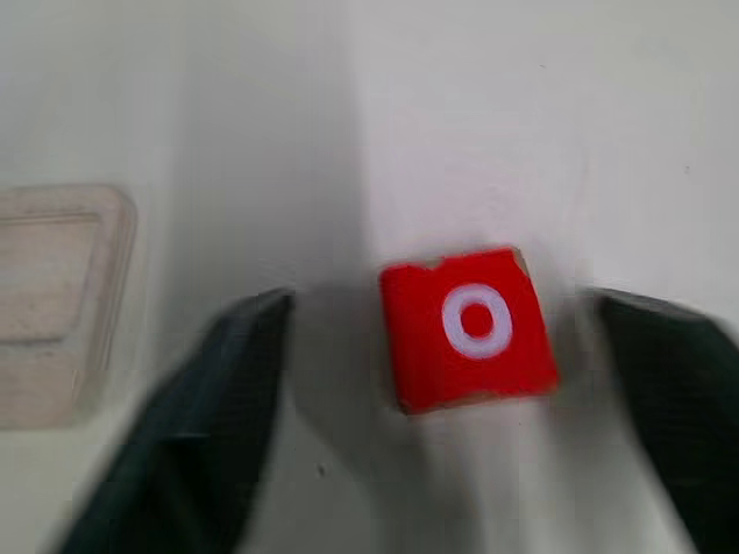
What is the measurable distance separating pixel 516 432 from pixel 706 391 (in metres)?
0.04

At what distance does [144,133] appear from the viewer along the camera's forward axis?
12.5cm

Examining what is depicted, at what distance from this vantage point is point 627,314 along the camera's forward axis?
0.08 m

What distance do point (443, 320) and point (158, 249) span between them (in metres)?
0.07

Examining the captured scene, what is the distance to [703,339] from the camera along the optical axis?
0.231 ft

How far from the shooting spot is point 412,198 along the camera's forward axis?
0.12 m

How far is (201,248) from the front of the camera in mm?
112

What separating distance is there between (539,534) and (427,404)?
1.32 inches

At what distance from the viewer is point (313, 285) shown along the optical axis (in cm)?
10.8

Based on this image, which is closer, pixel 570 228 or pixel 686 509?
pixel 686 509

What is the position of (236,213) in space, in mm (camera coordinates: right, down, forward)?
(-34, -16, 116)

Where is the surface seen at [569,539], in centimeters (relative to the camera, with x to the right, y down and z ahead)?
(3.8, 5.0, 8.8)

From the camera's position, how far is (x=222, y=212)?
117mm

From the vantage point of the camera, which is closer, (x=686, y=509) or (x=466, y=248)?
(x=686, y=509)

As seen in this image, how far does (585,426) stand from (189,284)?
9.3 centimetres

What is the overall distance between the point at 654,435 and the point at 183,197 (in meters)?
0.12

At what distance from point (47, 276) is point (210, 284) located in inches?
1.51

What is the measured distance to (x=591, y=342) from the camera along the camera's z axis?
0.335 ft

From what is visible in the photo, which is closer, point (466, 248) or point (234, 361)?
point (234, 361)

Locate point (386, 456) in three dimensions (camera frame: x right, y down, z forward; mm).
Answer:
(4, 37, 93)

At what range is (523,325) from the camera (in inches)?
3.58
